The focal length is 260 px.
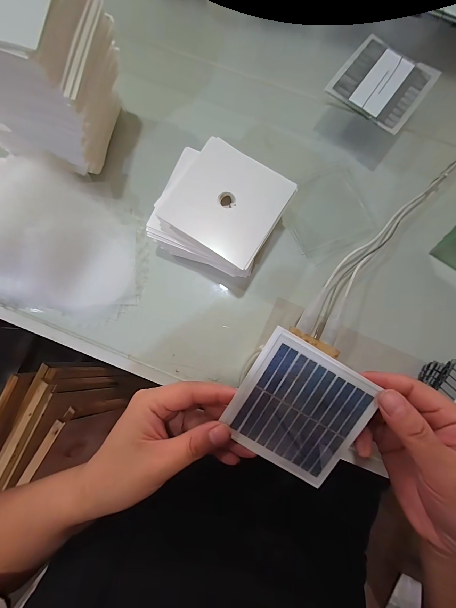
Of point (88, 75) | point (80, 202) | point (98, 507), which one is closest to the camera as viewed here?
point (98, 507)

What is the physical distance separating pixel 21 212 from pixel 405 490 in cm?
41.6

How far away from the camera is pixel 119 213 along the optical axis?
0.978 feet

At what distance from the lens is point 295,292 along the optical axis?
301 millimetres

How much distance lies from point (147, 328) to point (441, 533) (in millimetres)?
293

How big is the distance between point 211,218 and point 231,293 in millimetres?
93

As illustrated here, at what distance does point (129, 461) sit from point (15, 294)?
22.2 centimetres

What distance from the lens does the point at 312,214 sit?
31.3cm

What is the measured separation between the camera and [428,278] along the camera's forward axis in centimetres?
30.2

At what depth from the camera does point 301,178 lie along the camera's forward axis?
0.315 m

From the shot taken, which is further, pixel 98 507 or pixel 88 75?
pixel 88 75

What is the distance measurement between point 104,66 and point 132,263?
0.601 ft

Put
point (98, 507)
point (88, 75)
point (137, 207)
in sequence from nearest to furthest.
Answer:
point (98, 507) < point (88, 75) < point (137, 207)

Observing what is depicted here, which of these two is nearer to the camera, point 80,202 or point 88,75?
point 88,75

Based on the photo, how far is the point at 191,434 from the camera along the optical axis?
19.4cm

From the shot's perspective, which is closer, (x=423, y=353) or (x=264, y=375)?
(x=264, y=375)

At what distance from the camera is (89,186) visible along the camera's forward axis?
0.944 feet

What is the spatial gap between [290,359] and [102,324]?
0.214 m

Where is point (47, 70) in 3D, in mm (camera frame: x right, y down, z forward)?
(-130, -168, 187)

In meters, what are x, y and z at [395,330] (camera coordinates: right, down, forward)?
(0.197, 0.032, 0.304)

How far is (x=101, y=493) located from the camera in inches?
7.38

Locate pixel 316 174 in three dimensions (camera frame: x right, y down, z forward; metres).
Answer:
(0.109, -0.160, 0.319)

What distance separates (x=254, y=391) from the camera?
0.650 feet
